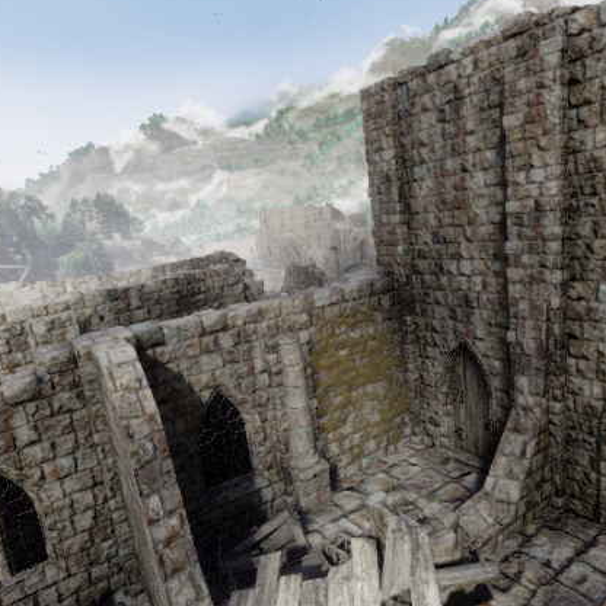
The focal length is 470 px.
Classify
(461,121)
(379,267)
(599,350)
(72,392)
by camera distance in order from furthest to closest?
(379,267) > (461,121) > (599,350) > (72,392)

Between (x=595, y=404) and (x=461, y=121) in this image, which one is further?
(x=461, y=121)

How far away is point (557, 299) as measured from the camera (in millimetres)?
11135

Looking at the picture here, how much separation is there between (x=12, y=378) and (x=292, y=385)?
668cm

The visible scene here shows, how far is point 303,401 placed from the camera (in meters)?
13.0

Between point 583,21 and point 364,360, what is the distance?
32.4 feet

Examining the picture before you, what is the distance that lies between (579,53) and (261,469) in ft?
41.4

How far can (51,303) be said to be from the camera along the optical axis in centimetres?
1324

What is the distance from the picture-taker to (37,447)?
386 inches

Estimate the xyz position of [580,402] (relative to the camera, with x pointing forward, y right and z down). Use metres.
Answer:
(11.52, 6.78, 2.47)

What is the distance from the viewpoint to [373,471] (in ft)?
49.0

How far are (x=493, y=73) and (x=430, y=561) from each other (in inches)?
438

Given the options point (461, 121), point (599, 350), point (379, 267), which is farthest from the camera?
point (379, 267)

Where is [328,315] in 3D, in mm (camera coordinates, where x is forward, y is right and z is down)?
(13930, 738, 399)

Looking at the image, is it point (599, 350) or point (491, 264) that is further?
point (491, 264)

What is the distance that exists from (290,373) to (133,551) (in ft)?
18.9

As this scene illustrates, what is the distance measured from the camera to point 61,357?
32.5 feet

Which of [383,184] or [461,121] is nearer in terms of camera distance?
[461,121]

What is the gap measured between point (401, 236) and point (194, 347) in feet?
24.6

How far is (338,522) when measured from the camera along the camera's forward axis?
12569mm

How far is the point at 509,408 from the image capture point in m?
13.3

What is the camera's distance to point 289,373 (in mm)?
12753

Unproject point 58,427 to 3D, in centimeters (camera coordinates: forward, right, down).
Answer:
(1002, -536, 275)
